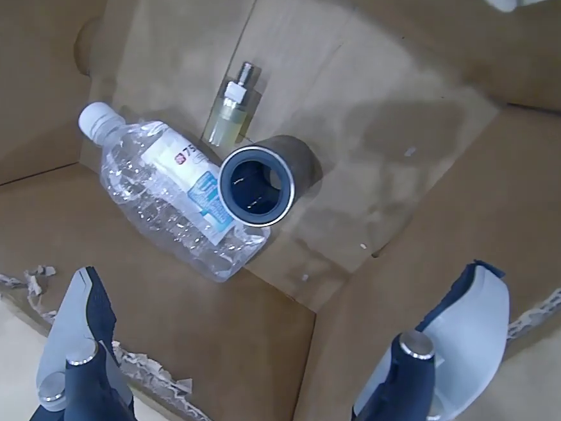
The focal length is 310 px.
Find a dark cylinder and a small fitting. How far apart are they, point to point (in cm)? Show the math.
Dark cylinder: at (261, 182), depth ≈ 23.5 cm
Small fitting: at (231, 108), depth ≈ 24.3 cm
Gap across the image ≈ 6.5 cm
Depth gap = 24.3 - 23.5 = 0.8 cm
Straight-line distance = sqrt(gap across the image^2 + depth gap^2) = sqrt(6.5^2 + 0.8^2) = 6.5 cm
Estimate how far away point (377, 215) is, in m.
0.247
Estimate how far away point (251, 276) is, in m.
0.309
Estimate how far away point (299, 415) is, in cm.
21.7
